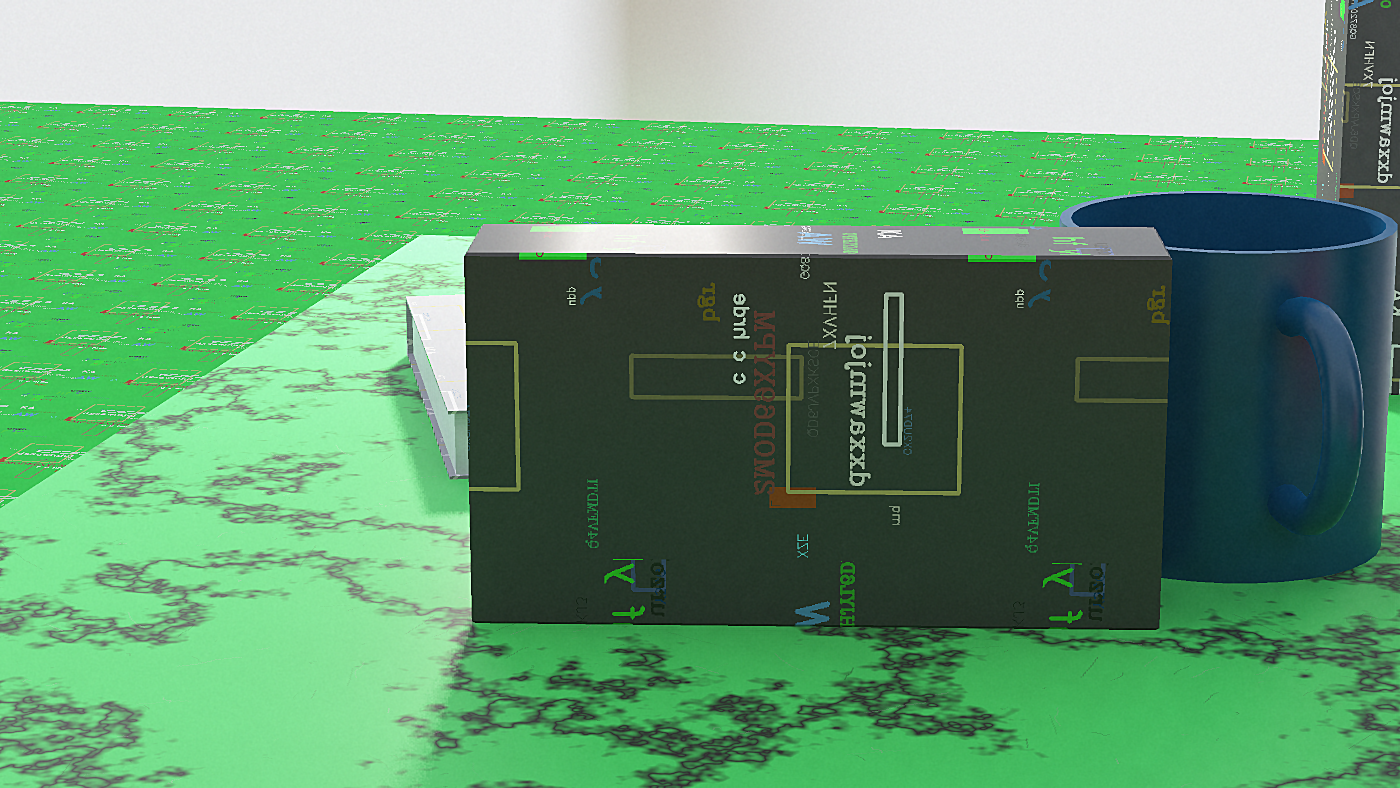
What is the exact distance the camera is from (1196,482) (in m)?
0.795

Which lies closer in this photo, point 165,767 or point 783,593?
point 165,767

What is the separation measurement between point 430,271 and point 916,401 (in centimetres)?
47.4

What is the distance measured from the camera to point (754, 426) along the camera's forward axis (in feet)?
2.471

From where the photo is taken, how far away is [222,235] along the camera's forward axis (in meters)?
4.544

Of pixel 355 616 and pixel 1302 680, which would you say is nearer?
pixel 1302 680

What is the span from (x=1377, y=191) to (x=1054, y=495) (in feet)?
0.905

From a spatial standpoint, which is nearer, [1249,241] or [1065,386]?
[1065,386]

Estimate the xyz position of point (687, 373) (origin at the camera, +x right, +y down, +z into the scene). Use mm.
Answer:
(-3, -5, 751)

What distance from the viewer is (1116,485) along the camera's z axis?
29.64 inches

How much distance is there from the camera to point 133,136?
5.442 m

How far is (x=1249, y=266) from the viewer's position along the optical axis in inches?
30.68

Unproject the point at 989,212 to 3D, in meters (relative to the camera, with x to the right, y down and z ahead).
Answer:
(0.447, -0.280, 4.706)

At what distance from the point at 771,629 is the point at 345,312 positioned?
0.398 meters

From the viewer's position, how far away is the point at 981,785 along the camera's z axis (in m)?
0.660

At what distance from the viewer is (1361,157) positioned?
0.978 meters

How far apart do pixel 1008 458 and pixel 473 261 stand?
0.140 m

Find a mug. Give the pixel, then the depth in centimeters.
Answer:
(1270,379), 78.7 centimeters
